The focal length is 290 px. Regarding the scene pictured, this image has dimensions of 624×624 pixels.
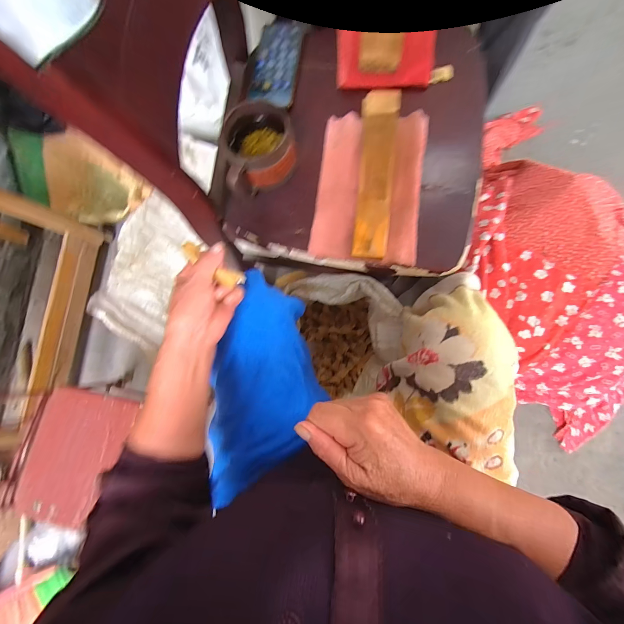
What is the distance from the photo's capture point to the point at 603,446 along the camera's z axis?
753 millimetres

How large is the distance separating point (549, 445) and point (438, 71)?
894 millimetres

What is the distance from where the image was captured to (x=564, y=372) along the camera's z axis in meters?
0.579

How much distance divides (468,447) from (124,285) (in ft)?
2.997

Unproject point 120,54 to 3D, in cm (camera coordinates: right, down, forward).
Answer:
(-19.6, -26.4, 30.0)

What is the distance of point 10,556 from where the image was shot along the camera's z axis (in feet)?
2.733

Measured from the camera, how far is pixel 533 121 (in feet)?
2.912

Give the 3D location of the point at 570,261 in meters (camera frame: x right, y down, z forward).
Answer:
(0.503, -0.098, 0.569)

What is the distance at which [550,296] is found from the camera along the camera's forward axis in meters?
0.573

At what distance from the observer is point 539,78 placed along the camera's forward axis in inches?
37.81

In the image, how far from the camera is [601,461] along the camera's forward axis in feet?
2.460

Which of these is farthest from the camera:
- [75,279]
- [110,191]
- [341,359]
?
[110,191]

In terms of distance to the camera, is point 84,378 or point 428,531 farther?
point 84,378

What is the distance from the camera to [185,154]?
35.84 inches

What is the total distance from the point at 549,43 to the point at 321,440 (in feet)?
4.592

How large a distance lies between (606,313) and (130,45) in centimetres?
82.6

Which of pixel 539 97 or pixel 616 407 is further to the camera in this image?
pixel 539 97

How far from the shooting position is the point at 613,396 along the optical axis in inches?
29.68

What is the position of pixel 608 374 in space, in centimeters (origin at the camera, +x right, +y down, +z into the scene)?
(55.7, 11.8, 54.9)

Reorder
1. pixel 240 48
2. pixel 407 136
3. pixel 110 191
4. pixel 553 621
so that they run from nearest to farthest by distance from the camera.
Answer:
1. pixel 553 621
2. pixel 407 136
3. pixel 240 48
4. pixel 110 191

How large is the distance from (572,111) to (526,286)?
28.79 inches

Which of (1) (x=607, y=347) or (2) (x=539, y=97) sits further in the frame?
(2) (x=539, y=97)

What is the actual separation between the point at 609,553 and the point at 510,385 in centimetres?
19.0
